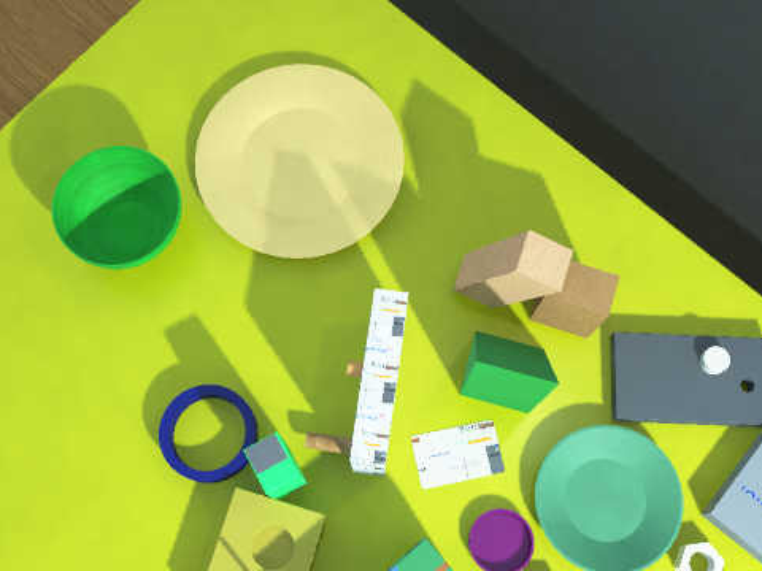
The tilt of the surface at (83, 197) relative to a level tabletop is 55 deg.
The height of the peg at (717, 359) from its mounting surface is 1.3 cm.
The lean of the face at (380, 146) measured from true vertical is 79 deg.
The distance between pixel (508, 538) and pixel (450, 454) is 10.0 cm.
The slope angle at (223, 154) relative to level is 13 deg.
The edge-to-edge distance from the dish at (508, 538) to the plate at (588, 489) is 1.1 cm.
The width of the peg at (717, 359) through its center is 2.6 cm.
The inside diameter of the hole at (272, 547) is 4.1 cm.
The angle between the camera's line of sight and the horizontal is 75 deg.
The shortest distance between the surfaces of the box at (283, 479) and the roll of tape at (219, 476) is 0.6 cm.
